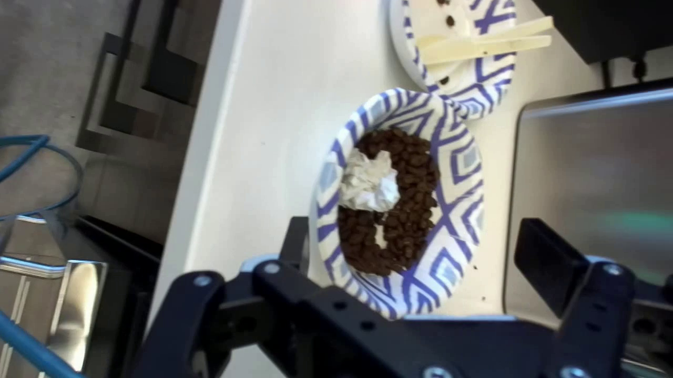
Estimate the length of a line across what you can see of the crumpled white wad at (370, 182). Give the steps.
Actual size ≈ 3.4 cm
Endpoints: (367, 210), (373, 159)
Size in pixels = √((373 - 367)² + (210 - 159)²) = 51 px
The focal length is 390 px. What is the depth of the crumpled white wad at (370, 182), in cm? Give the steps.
Depth = focal length · actual size / size in pixels = 390 · 3.4 / 51 = 26.0 cm
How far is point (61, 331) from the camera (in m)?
0.193
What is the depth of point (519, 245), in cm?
15.7
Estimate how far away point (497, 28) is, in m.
0.330
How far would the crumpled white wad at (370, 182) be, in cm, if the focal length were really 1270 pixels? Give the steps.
Depth = focal length · actual size / size in pixels = 1270 · 3.4 / 51 = 84.7 cm
